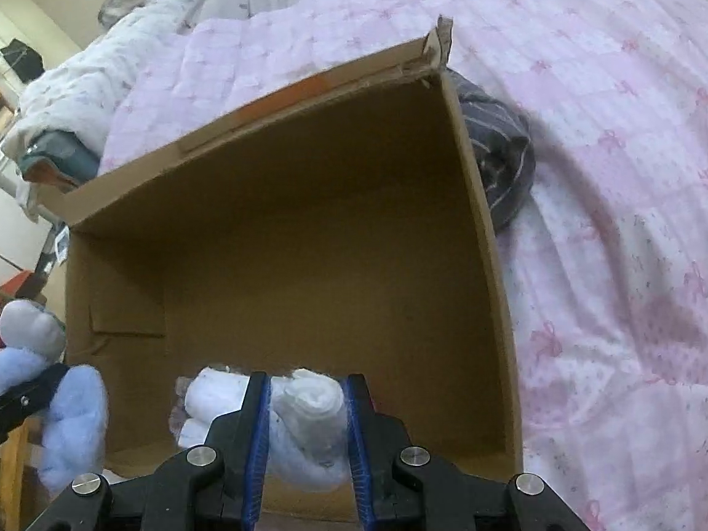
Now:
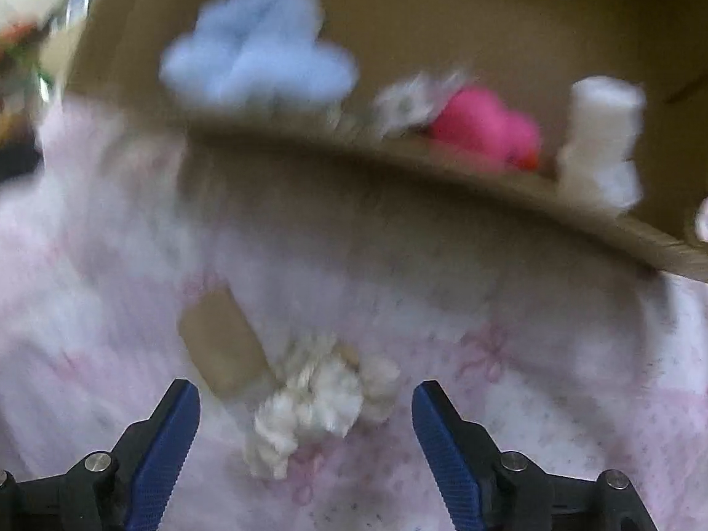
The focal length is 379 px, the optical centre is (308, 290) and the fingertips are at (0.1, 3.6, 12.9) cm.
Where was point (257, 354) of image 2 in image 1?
out of view
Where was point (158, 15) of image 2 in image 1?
[117, 385]
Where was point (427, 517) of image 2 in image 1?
out of view
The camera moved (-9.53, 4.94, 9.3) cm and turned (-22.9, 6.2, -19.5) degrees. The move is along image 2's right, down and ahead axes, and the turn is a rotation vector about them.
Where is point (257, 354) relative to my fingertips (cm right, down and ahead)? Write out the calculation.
Same point in image 1: out of view, so can't triangulate
Estimated depth ≈ 15.5 cm
Right of the camera = (x - centre x) · depth / focal length = (257 - 308) · 15.5 / 379 = -2.1 cm
Down from the camera = (y - centre y) · depth / focal length = (354 - 290) · 15.5 / 379 = 2.6 cm
Offset = (right, down, depth) - fingertips = (-2.1, 2.6, 15.5) - (0.1, 3.6, 12.9) = (-2.2, -1.0, 2.6) cm
Would closing now pinch that exact spot? no
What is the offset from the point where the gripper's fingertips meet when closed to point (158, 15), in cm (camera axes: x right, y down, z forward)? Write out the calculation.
Same point in image 1: (117, 385)
Lens distortion: too large to triangulate
Estimated depth ≈ 14.9 cm
Right of the camera ≈ -7.9 cm
Down from the camera ≈ -14.4 cm
Offset = (right, down, depth) - fingertips = (-7.9, -14.4, 14.9) - (0.1, 3.6, 12.9) = (-8.0, -18.0, 2.0) cm
Would closing now pinch that exact spot? no
